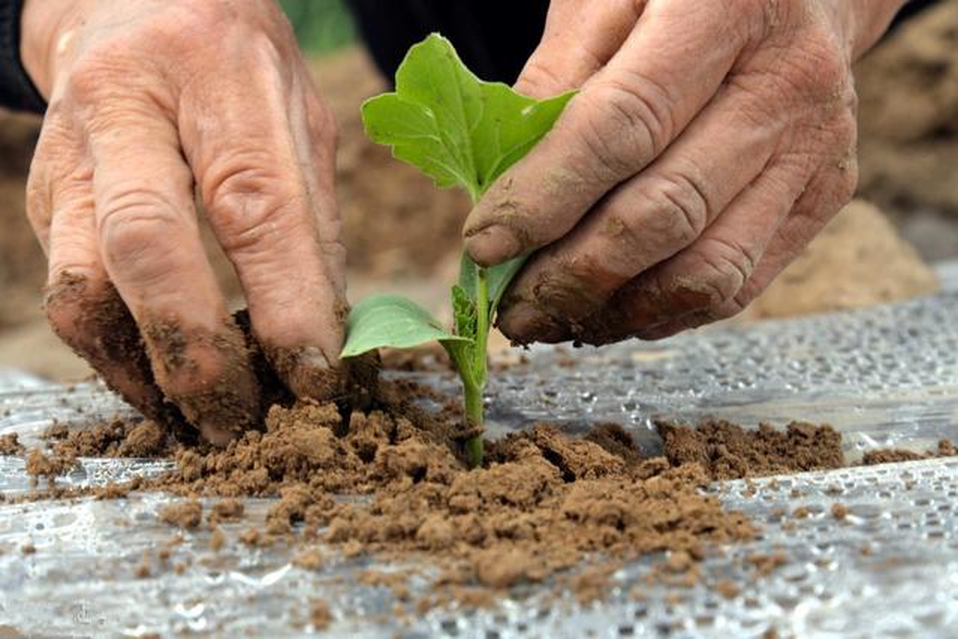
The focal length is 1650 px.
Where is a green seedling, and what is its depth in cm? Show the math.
Position in the image: (466, 160)
Edge pixels: (451, 44), (469, 460)
Apparent size = sqrt((469 - 451)^2 + (460 - 44)^2) = 416 px
Physical size: about 10.2 cm
Depth = focal length * physical size / apparent size = 1650 * 10.2 / 416 = 40.5 cm
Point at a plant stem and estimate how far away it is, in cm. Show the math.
Position in the image: (479, 371)
Edge pixels: (473, 467), (482, 268)
Apparent size = sqrt((482 - 473)^2 + (467 - 268)^2) = 199 px
Physical size: about 5.1 cm
Depth = focal length * physical size / apparent size = 1650 * 5.1 / 199 = 42.3 cm
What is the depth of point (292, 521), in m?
0.382
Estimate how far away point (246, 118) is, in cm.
42.4
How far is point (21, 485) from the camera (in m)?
0.416
